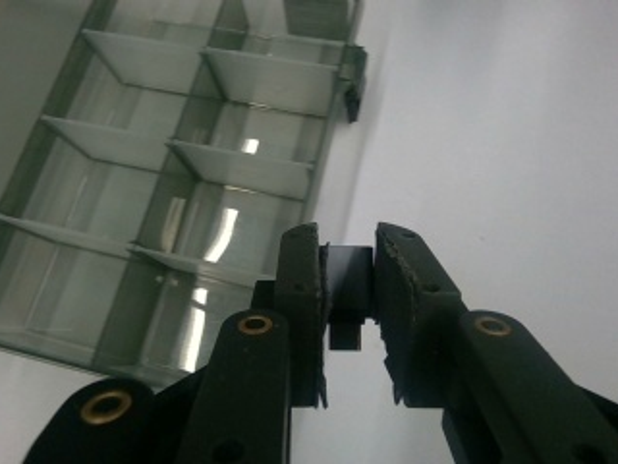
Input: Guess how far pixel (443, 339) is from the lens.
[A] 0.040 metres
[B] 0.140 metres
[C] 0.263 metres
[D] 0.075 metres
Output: [D] 0.075 metres
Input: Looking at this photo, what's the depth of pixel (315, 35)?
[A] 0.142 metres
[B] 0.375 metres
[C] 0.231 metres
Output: [C] 0.231 metres
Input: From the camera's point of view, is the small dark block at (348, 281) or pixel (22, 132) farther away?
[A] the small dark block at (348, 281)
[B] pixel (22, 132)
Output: [B] pixel (22, 132)
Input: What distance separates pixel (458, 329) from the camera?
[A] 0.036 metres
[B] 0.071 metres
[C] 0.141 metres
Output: [B] 0.071 metres
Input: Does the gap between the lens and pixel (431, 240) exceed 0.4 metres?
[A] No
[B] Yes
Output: [A] No
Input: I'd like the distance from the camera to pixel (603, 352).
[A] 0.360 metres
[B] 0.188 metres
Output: [B] 0.188 metres
